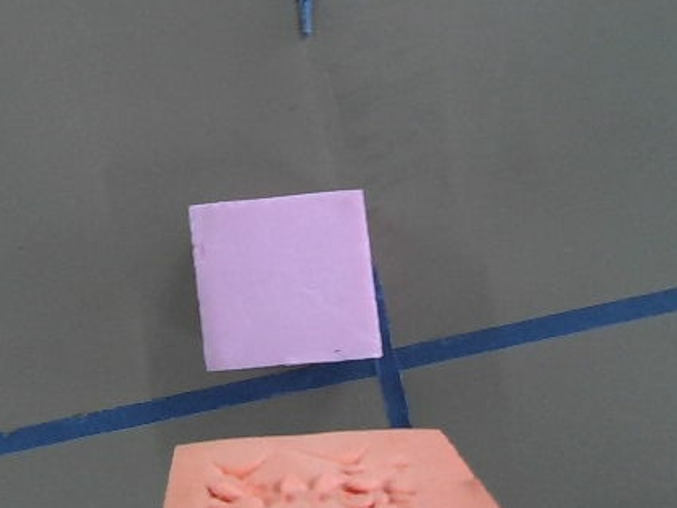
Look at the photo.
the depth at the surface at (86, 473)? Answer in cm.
31.8 cm.

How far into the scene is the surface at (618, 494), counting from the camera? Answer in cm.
33.1 cm.

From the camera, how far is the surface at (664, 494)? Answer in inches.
13.1 in.

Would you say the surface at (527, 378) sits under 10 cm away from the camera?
Nope.

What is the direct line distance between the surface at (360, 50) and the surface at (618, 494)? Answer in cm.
21.9 cm.

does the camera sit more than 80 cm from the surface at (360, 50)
Nope.

